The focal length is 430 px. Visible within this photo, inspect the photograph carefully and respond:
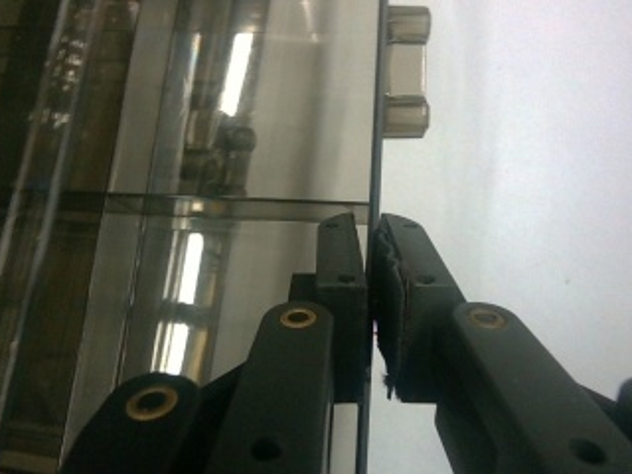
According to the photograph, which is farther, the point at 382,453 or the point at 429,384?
the point at 382,453

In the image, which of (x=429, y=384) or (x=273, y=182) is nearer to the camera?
(x=429, y=384)

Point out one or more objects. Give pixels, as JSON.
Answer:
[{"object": "small translucent latch", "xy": [405, 74]}]

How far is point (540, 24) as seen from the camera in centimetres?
19.4

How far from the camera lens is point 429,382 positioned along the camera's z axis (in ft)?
0.25

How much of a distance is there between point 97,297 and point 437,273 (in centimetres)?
14.2

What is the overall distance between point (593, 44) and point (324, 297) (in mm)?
192

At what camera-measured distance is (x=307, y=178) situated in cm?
17.7

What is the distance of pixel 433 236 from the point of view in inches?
7.15

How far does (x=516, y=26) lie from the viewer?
0.641ft

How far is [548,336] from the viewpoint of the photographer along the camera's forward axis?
168 mm

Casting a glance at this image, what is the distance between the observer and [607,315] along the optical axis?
0.547ft

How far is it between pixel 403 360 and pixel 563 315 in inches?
4.91

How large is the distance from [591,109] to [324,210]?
0.411 ft

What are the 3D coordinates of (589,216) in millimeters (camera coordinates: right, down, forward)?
(114, -9, 175)

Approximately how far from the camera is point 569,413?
0.169ft

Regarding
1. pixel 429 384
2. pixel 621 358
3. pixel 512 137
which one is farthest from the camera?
pixel 512 137

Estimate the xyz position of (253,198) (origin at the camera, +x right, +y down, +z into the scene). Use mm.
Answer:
(-25, -16, 177)
